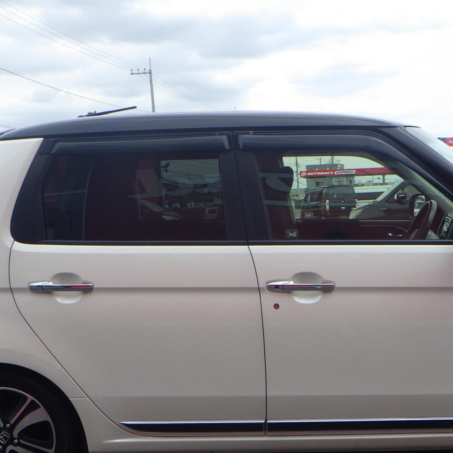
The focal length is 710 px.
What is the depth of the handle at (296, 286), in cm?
270.1
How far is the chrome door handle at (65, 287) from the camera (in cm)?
271.5
